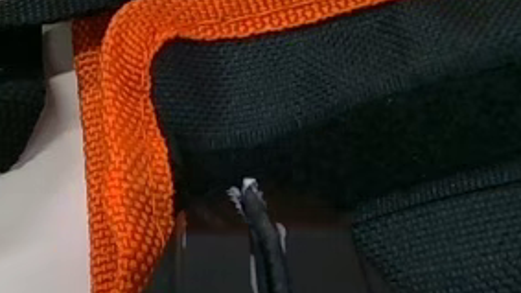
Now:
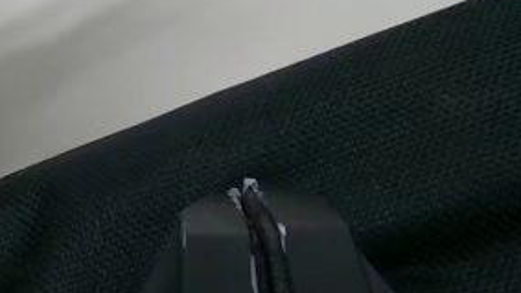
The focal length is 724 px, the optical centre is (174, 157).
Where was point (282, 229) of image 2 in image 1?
on the gripper
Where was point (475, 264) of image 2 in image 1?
moved
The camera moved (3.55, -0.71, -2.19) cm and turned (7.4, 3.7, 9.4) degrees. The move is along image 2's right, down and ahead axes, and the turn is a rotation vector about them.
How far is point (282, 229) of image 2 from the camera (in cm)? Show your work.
Match in image 1: it moves with the camera, so can't triangulate
Depth: about 7.6 cm
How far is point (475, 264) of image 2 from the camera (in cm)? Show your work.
Match in image 1: it moved, so can't triangulate
Depth: about 9.7 cm
